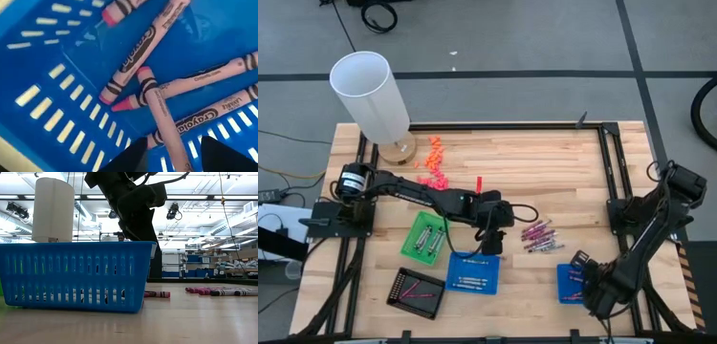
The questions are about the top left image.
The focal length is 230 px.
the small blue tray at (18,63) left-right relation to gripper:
Left
